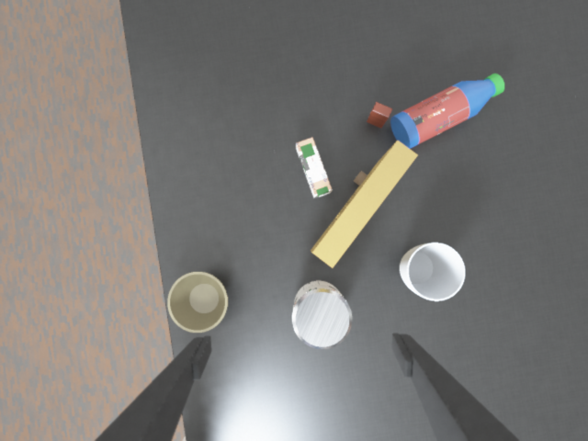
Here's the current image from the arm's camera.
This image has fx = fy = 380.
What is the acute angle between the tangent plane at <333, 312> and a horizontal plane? 0 degrees.
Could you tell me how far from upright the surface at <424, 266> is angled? 90 degrees.
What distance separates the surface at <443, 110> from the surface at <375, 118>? 9 cm.
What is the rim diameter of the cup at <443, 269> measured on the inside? 7 cm.
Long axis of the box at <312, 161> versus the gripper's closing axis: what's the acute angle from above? 71 degrees.
